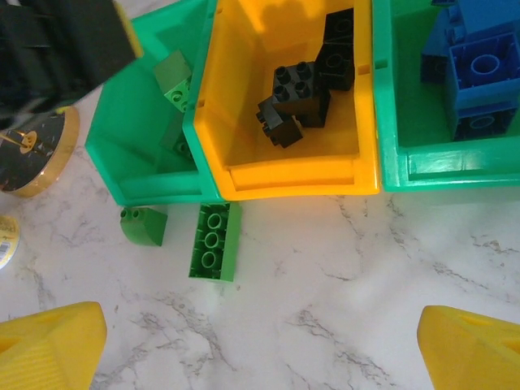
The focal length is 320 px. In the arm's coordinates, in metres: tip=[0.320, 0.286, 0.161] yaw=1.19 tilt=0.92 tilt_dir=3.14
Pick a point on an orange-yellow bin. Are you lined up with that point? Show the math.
Orange-yellow bin: pixel (258, 36)
Where the gripper would land if it went straight down: (356, 329)
Gap right in the picture ≈ -0.055 m
Gap up in the picture ≈ 0.255 m
Picture right, in the arm's axes = (cos(yaw), sin(yaw)) = (cos(1.19), sin(1.19)) = (0.372, 0.928)
Picture up, in the arm's axes = (-sin(yaw), cos(yaw)) = (-0.928, 0.372)
Move = gap right × picture right + gap up × picture up = -0.055 × (0.372, 0.928) + 0.255 × (-0.928, 0.372) = (-0.257, 0.044) m
Target = tip + move = (0.320, 0.286) + (-0.257, 0.044) = (0.063, 0.330) m
Distance to move = √((-0.257)² + 0.044²) = 0.261 m
Lined up (within 0.02 m)? 0.261 ≥ 0.02, so no
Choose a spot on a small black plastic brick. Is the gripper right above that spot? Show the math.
Small black plastic brick: pixel (280, 127)
Where the gripper would land if it went straight down: (356, 329)
Gap right in the picture ≈ -0.036 m
Gap up in the picture ≈ 0.147 m
Picture right, in the arm's axes = (cos(yaw), sin(yaw)) = (cos(1.19), sin(1.19)) = (0.372, 0.928)
Picture up, in the arm's axes = (-sin(yaw), cos(yaw)) = (-0.928, 0.372)
Move = gap right × picture right + gap up × picture up = -0.036 × (0.372, 0.928) + 0.147 × (-0.928, 0.372) = (-0.150, 0.021) m
Target = tip + move = (0.320, 0.286) + (-0.150, 0.021) = (0.170, 0.307) m
Distance to move = √((-0.150)² + 0.021²) = 0.151 m
Lined up (within 0.02 m)? 0.151 ≥ 0.02, so no
